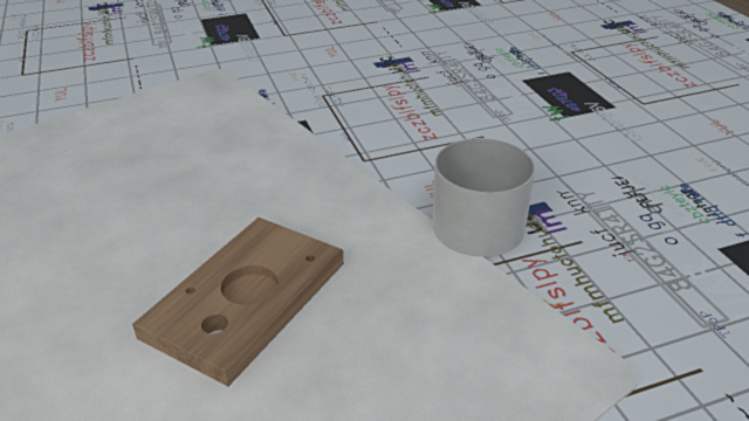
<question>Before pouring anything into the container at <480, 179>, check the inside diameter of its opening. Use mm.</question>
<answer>57 mm</answer>
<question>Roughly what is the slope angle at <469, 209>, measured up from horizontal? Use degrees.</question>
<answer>89°</answer>
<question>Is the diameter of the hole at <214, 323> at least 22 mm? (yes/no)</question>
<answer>no</answer>
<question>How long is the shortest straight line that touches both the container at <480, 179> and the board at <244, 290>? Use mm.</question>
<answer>62 mm</answer>
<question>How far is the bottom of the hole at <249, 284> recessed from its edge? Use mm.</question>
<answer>7 mm</answer>
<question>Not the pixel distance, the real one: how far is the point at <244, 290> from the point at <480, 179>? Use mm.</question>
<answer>169 mm</answer>
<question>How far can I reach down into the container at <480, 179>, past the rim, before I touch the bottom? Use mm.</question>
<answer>44 mm</answer>
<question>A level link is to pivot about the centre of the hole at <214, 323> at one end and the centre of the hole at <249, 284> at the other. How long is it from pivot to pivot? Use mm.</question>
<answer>33 mm</answer>
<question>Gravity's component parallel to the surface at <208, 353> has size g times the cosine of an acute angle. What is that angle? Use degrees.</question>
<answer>89°</answer>
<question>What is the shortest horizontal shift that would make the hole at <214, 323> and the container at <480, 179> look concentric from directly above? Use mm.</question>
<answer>176 mm</answer>
